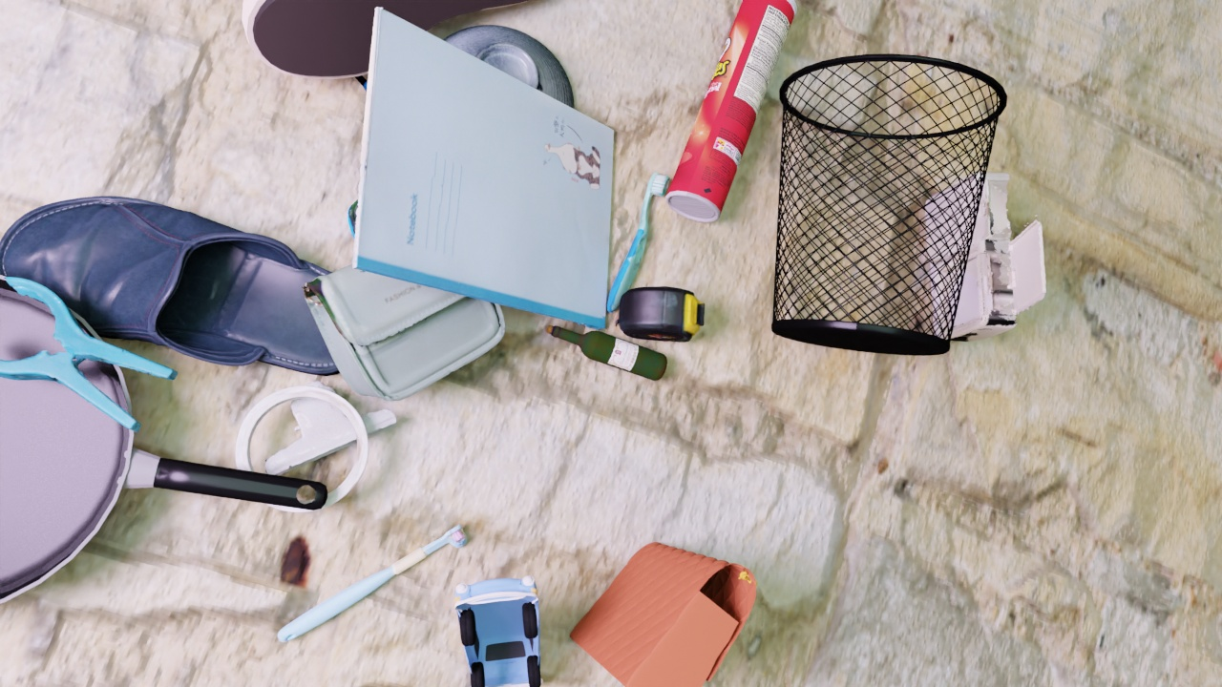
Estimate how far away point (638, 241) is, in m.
0.75
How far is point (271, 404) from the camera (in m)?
0.64
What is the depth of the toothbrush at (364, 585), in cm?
67.2
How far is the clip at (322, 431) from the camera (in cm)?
66.5
